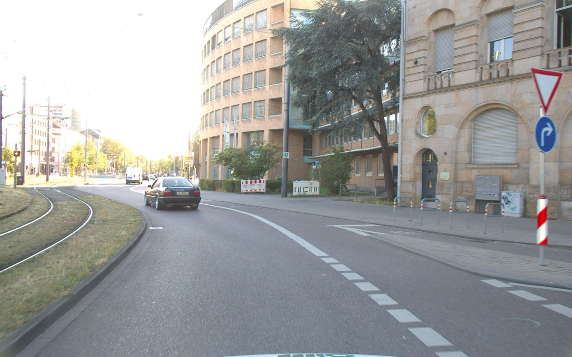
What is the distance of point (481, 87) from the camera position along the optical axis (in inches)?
829

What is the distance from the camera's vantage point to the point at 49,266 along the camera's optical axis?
748 cm

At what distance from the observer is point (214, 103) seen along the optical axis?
227ft

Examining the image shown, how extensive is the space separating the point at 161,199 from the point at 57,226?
8.33m

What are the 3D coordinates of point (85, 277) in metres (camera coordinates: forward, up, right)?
(6.61, -1.33, -2.82)

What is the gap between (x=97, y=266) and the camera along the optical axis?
7294mm

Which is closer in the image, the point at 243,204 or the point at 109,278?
the point at 109,278

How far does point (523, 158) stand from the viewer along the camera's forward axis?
19.7m

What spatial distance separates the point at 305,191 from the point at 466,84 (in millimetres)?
15542

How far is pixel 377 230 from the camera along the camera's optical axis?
1357 centimetres

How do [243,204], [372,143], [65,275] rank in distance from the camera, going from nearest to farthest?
[65,275] < [243,204] < [372,143]

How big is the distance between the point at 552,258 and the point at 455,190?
45.0 feet

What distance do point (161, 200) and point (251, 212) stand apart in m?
4.44

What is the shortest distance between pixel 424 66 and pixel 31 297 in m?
21.7

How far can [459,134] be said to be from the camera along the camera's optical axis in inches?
875

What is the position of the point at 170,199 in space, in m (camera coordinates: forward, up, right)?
(20.29, -0.95, -5.06)

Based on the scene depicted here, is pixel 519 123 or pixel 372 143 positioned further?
pixel 372 143

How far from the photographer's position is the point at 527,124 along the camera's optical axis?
19.5 meters

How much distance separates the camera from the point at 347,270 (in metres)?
7.65

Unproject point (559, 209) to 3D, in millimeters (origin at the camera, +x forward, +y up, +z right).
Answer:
(18230, -1235, 10201)

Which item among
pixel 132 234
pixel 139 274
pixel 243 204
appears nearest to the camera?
pixel 139 274

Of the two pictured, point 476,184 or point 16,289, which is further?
point 476,184

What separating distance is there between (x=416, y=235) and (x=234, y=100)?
2104 inches
